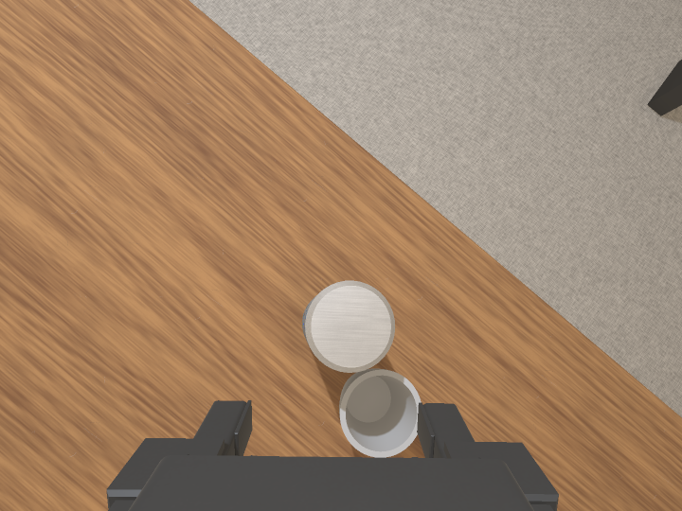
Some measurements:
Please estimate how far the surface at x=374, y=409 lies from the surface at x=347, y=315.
15.7 cm.
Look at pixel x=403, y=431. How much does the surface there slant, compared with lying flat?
84°.
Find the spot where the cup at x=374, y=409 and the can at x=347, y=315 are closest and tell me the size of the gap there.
1.3 cm.
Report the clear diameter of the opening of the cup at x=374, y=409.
6.1 cm.
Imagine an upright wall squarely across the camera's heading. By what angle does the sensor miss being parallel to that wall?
79°.
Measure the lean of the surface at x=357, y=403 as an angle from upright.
90°.
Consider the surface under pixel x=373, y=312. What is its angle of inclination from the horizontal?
0°.
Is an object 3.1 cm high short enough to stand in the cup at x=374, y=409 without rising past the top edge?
Yes.
